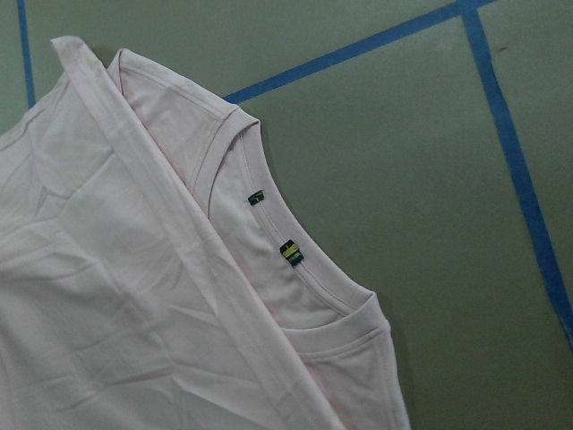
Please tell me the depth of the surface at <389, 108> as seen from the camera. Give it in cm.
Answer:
I'd estimate 28.4 cm.
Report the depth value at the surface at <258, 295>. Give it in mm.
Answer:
It's roughly 305 mm from the lens.
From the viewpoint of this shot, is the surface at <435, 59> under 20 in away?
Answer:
yes
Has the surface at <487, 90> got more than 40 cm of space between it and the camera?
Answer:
no
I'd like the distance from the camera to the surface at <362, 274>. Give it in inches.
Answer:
About 11.0 in.
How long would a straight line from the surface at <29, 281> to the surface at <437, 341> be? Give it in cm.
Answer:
approx 36.3 cm
